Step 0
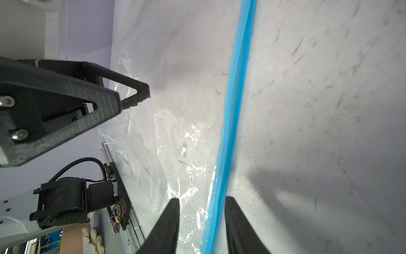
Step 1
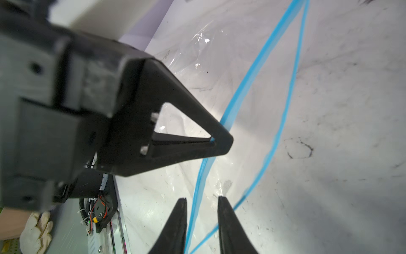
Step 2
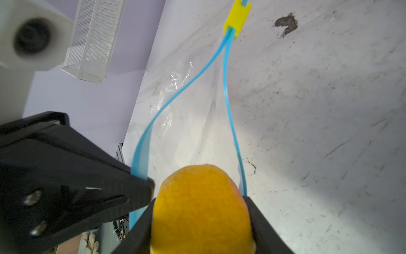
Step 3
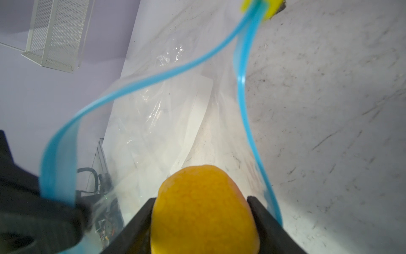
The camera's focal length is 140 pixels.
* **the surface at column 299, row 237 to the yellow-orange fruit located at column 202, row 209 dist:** 100 mm
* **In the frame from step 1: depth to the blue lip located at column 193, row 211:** 177 mm
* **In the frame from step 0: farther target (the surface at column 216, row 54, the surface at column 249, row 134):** the surface at column 216, row 54
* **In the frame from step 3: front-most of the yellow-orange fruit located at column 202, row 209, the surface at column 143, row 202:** the yellow-orange fruit located at column 202, row 209
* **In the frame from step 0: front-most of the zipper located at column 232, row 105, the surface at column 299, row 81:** the surface at column 299, row 81
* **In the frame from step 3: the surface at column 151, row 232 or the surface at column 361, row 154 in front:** the surface at column 151, row 232
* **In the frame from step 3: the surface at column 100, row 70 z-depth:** 540 mm
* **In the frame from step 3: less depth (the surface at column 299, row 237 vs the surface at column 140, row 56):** the surface at column 299, row 237
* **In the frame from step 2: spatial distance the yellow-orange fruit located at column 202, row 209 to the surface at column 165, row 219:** 17 mm
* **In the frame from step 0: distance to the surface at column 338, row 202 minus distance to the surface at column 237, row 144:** -44 mm
